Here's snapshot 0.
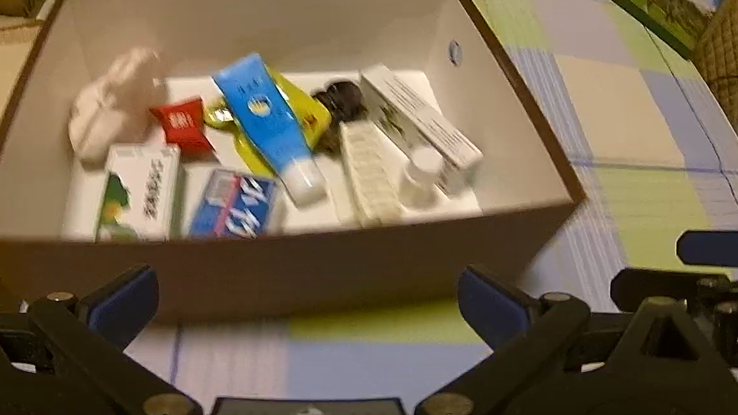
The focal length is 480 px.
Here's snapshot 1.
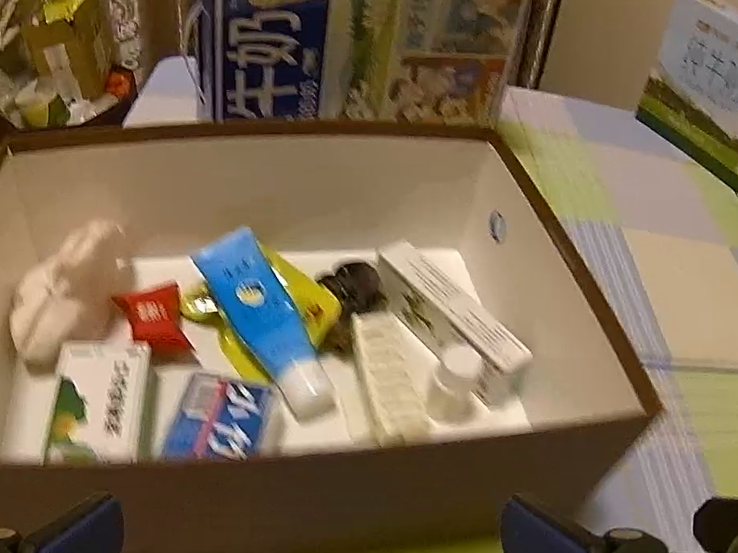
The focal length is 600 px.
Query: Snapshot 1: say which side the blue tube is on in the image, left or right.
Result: left
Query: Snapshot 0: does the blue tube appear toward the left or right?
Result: left
